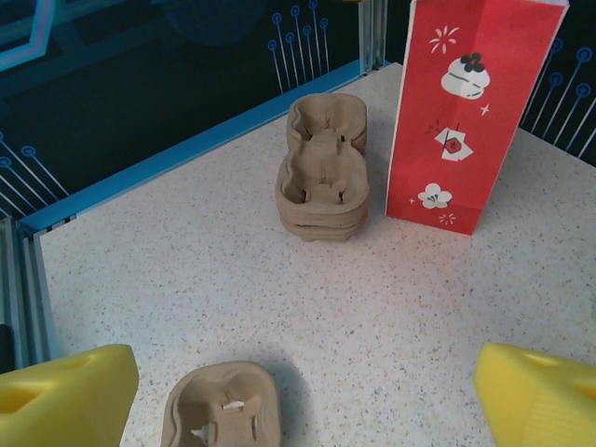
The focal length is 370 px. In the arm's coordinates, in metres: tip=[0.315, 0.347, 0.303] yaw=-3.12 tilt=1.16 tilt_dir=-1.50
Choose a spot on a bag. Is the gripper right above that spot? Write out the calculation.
Bag: pixel (477, 53)
Spot straight below the gripper: below the image
Error right in the image ≈ 0.137 m
Error up in the image ≈ 0.264 m
Image right, in the arm's axes = (cos(yaw), sin(yaw)) = (cos(-3.12), sin(-3.12)) = (-1.000, -0.022)
Image up, in the arm's axes = (-sin(yaw), cos(yaw)) = (0.022, -1.000)
Move = error right * image right + error up * image up = 0.137 * (-1.000, -0.022) + 0.264 * (0.022, -1.000) = (-0.131, -0.267) m
New position = tip + move = (0.315, 0.347) + (-0.131, -0.267) = (0.184, 0.080) m
Length of the move = sqrt((-0.131)^2 + (-0.267)^2) = 0.297 m
Lined up (within 0.02 m)? 0.297 >= 0.02, so no
